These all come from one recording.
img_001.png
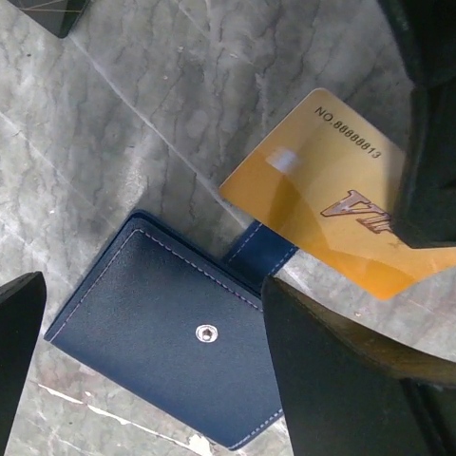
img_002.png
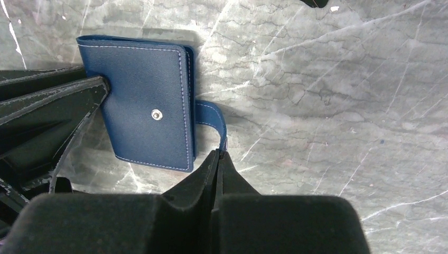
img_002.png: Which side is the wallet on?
left
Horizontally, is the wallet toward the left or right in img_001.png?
left
